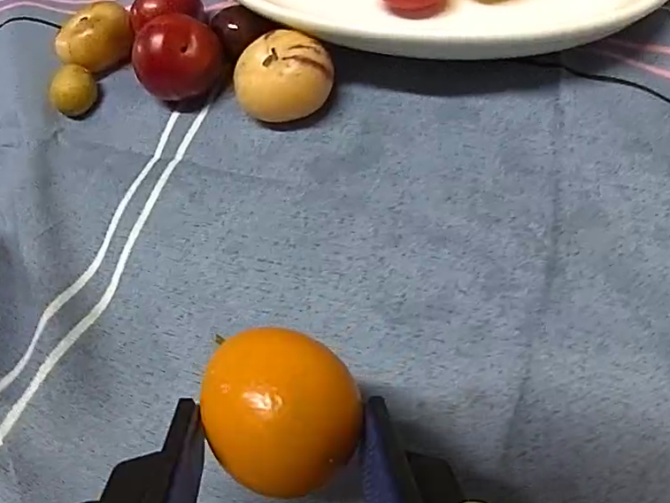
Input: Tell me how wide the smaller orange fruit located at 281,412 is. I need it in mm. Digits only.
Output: 36
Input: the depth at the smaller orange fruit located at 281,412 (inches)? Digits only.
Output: 4.0
